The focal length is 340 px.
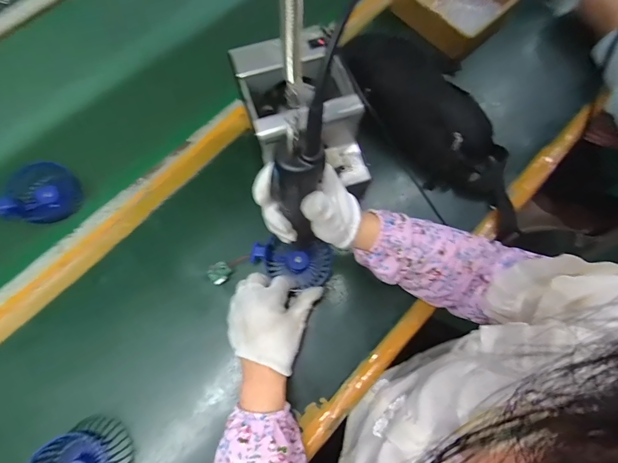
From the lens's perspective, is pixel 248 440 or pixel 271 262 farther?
pixel 271 262

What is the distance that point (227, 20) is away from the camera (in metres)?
0.596

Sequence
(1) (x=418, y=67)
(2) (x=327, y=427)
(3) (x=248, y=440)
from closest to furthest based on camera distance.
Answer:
(3) (x=248, y=440) → (2) (x=327, y=427) → (1) (x=418, y=67)

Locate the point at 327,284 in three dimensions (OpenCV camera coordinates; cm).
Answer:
(2.6, 7.3, 46.0)

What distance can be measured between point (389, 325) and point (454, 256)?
0.452 feet

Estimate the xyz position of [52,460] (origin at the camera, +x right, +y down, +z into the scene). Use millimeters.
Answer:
(-292, 262, 386)

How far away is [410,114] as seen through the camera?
460 millimetres

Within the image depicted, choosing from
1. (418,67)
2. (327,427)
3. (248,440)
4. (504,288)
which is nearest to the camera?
(504,288)

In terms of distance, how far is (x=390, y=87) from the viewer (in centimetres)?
47.8

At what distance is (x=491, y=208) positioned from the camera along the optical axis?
1.611ft

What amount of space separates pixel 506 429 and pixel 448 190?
0.324 metres

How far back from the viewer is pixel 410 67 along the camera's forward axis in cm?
46.2

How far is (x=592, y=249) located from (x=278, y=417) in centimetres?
106.5

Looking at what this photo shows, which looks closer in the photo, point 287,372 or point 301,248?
point 287,372

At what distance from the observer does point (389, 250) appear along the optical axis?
363 millimetres

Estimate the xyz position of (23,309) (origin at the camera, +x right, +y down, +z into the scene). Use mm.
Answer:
(-372, 101, 442)

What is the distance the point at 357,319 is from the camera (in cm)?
44.7

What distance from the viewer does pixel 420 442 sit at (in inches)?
11.56

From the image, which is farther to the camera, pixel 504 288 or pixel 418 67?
pixel 418 67

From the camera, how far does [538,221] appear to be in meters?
0.878

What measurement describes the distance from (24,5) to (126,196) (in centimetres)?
42.9

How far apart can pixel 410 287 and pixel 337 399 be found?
0.545 ft

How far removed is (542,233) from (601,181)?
358 millimetres
